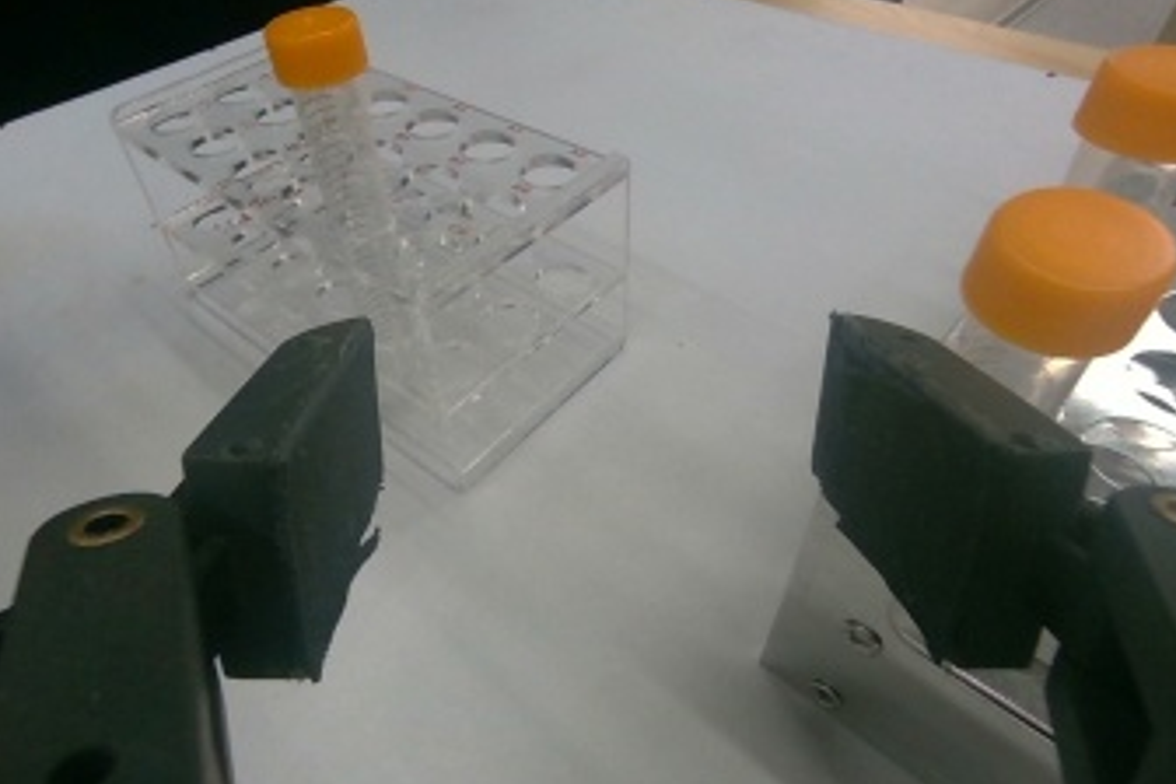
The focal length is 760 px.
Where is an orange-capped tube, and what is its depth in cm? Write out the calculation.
Pixel: (1072, 264)
Opposite edges: (983, 236), (1132, 335)
Apparent size = sqrt((1132 - 983)^2 + (335 - 236)^2) = 179 px
Actual size: about 2.0 cm
Depth = focal length * actual size / apparent size = 760 * 2.0 / 179 = 8.5 cm
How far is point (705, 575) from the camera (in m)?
0.202
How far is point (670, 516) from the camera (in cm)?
21.6
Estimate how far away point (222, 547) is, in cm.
7.2
